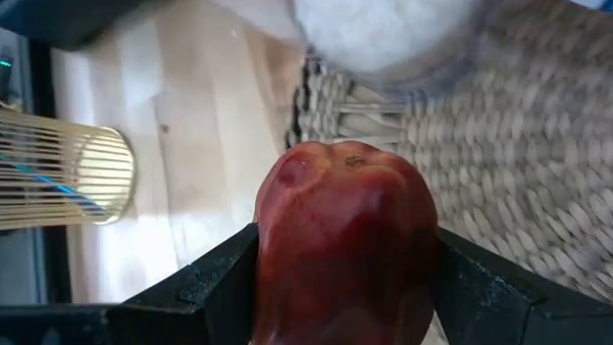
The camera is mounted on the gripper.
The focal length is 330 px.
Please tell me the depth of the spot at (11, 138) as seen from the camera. About 8.2 inches.
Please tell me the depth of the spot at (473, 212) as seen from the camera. About 5.7 inches.
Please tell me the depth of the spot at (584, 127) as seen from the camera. About 5.0 inches.
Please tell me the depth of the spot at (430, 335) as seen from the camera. About 5.9 inches.
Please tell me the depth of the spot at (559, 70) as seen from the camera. About 5.2 inches.
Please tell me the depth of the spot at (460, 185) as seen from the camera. About 5.8 inches.
